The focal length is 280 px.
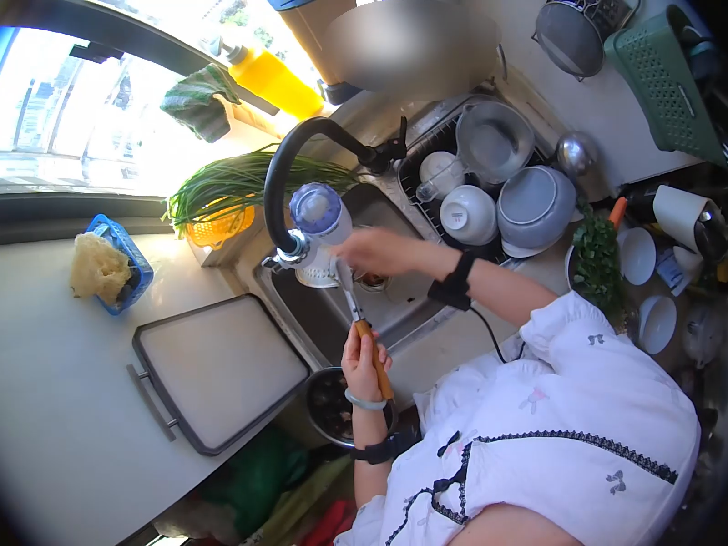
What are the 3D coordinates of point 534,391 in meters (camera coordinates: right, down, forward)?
(0.184, 0.128, 0.240)

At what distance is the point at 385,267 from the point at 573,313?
269 mm

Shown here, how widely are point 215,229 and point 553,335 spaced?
687 mm

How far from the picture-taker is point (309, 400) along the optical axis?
0.601 meters

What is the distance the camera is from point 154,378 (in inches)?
13.66

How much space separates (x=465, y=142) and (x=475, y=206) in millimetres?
147

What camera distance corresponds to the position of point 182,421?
0.340 metres

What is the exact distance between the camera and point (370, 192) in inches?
30.95

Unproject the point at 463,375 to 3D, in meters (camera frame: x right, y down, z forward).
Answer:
(0.174, 0.178, 0.440)

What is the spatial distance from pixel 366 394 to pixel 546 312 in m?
0.284

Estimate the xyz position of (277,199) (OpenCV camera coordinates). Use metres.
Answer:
(-0.096, -0.082, 0.294)

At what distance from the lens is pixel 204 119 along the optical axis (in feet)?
1.056

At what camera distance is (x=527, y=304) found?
329 mm

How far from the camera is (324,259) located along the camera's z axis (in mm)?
490

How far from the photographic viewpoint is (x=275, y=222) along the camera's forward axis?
1.003ft

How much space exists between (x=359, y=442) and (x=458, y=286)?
0.295m

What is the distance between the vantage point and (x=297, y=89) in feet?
1.359
